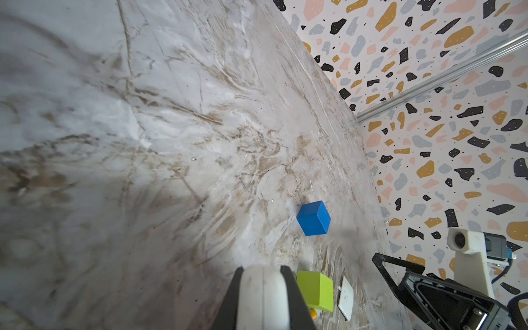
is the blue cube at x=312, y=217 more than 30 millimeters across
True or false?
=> true
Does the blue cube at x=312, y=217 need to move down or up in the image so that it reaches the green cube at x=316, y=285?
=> down
